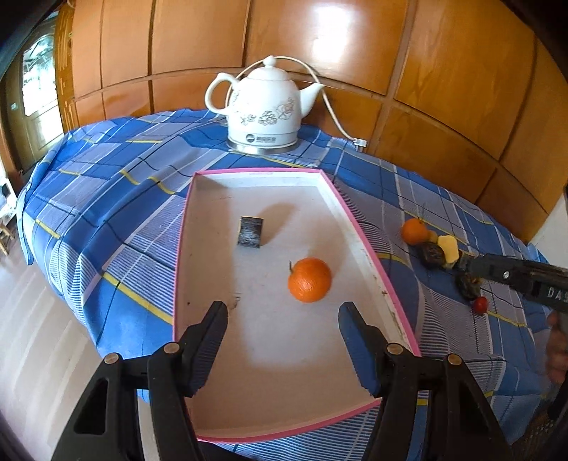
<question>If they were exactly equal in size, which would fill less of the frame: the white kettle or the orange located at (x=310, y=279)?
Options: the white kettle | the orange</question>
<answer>the white kettle</answer>
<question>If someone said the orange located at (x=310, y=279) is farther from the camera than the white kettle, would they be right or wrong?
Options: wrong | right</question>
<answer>wrong</answer>
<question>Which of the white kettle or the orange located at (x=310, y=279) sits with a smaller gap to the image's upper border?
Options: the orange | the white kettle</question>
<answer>the white kettle</answer>
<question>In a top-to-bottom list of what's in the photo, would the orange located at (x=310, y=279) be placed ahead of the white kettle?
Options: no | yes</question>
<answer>no</answer>
